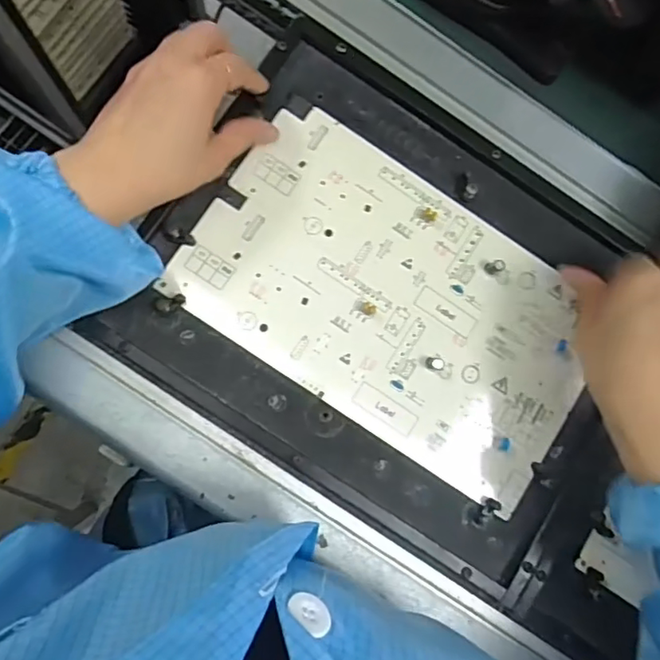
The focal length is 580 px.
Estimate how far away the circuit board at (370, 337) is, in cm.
40.8
